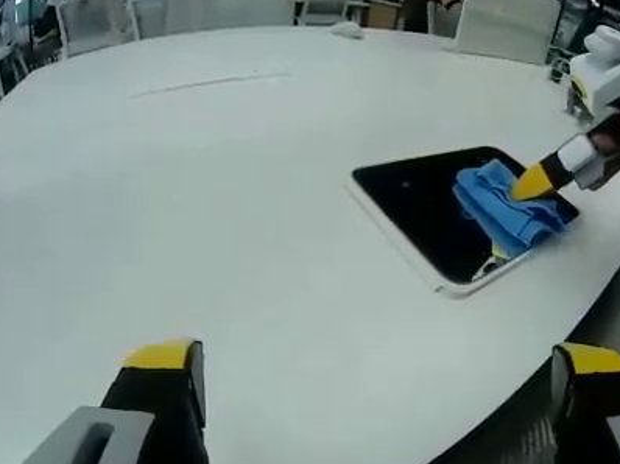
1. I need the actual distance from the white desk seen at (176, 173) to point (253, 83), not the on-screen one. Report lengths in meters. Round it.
~0.30m
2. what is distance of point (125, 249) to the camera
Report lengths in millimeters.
~252mm
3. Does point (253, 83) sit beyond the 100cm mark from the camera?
No
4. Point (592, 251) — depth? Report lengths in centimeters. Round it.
~26cm
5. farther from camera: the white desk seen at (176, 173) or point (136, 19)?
Point (136, 19)
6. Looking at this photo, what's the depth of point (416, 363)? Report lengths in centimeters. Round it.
~19cm
